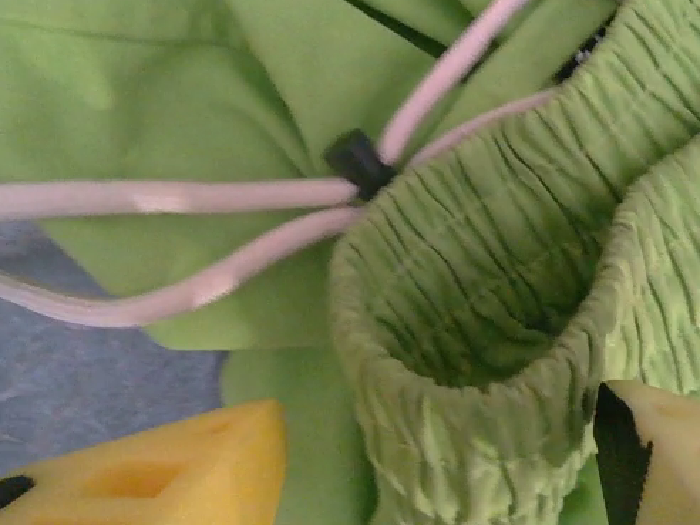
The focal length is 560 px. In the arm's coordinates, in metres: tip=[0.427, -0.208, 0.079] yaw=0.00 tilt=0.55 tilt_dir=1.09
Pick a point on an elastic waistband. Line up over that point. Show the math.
Elastic waistband: at (467, 330)
Spot straight below the gripper: (438, 411)
Offset right in the image: about 0.013 m
Offset up in the image: about 0.009 m
Image right, in the arm's axes = (cos(yaw), sin(yaw)) = (cos(0.00), sin(0.00)) = (1.000, 0.000)
Image up, in the arm's axes = (-sin(yaw), cos(yaw)) = (0.000, 1.000)
Move = offset right * image right + offset up * image up = 0.013 * (1.000, 0.000) + 0.009 * (0.000, 1.000) = (0.013, 0.009) m
Target = tip + move = (0.427, -0.208) + (0.013, 0.009) = (0.440, -0.199) m
Distance to move = sqrt(0.013^2 + 0.009^2) = 0.016 m
Lined up before the move (within 0.02 m)? 0.016 < 0.02, so yes
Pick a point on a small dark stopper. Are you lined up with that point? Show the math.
Small dark stopper: at (356, 160)
Spot straight below the gripper: (438, 411)
Offset right in the image: about -0.009 m
Offset up in the image: about 0.047 m
Image right, in the arm's axes = (cos(yaw), sin(yaw)) = (cos(0.00), sin(0.00)) = (1.000, 0.000)
Image up, in the arm's axes = (-sin(yaw), cos(yaw)) = (0.000, 1.000)
Move = offset right * image right + offset up * image up = -0.009 * (1.000, 0.000) + 0.047 * (0.000, 1.000) = (-0.009, 0.047) m
Target = tip + move = (0.427, -0.208) + (-0.009, 0.047) = (0.418, -0.161) m
Distance to move = sqrt((-0.009)^2 + 0.047^2) = 0.048 m
Lined up (within 0.02 m)? 0.048 >= 0.02, so no
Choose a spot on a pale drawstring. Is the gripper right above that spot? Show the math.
Pale drawstring: at (197, 197)
Spot straight below the gripper: (438, 411)
Offset right in the image: about -0.045 m
Offset up in the image: about 0.039 m
Image right, in the arm's axes = (cos(yaw), sin(yaw)) = (cos(0.00), sin(0.00)) = (1.000, 0.000)
Image up, in the arm's axes = (-sin(yaw), cos(yaw)) = (0.000, 1.000)
Move = offset right * image right + offset up * image up = -0.045 * (1.000, 0.000) + 0.039 * (0.000, 1.000) = (-0.045, 0.039) m
Target = tip + move = (0.427, -0.208) + (-0.045, 0.039) = (0.382, -0.169) m
Distance to move = sqrt((-0.045)^2 + 0.039^2) = 0.060 m
Lined up (within 0.02 m)? 0.060 >= 0.02, so no
